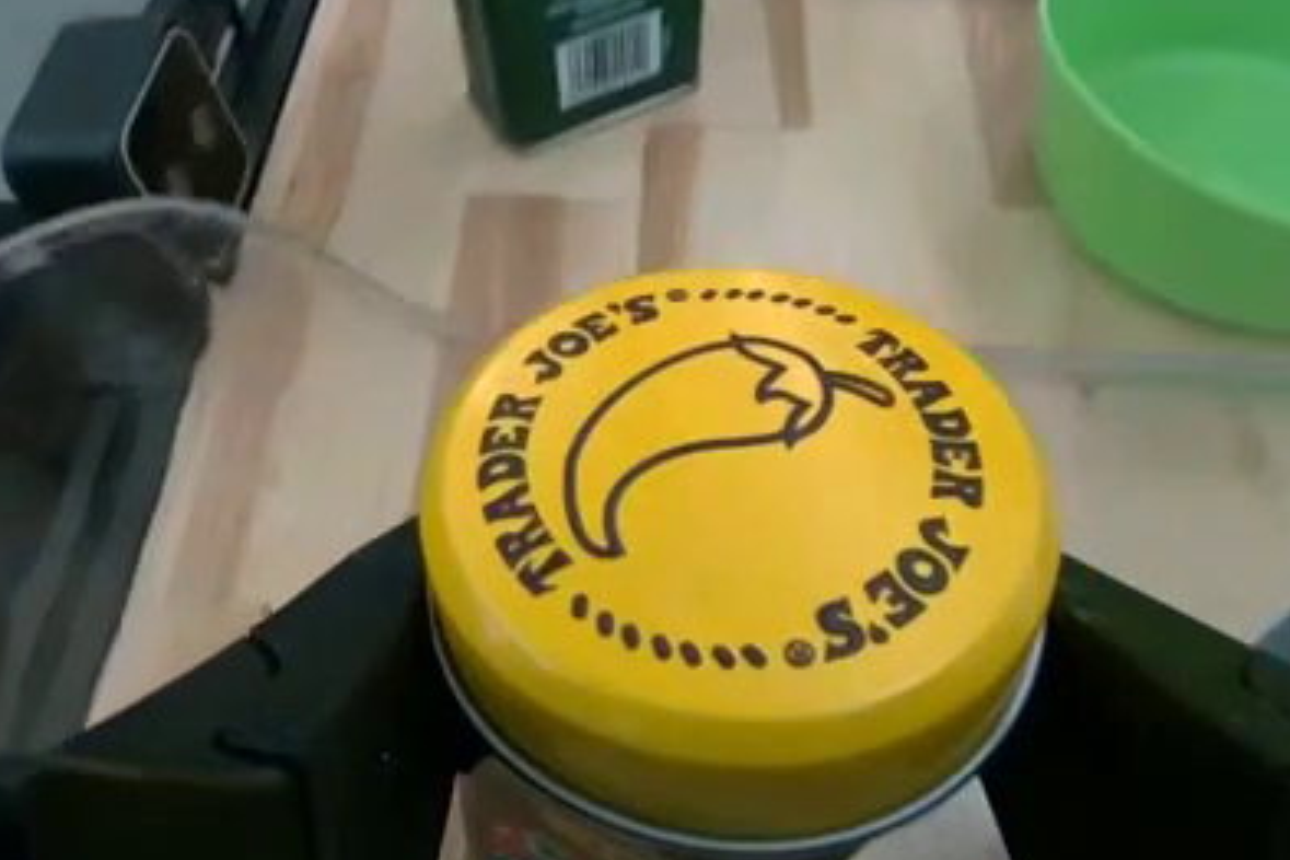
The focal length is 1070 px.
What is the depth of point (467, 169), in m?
0.275
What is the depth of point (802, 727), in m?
0.066
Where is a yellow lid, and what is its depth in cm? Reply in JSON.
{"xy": [740, 546], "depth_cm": 7.4}
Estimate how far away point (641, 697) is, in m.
0.067
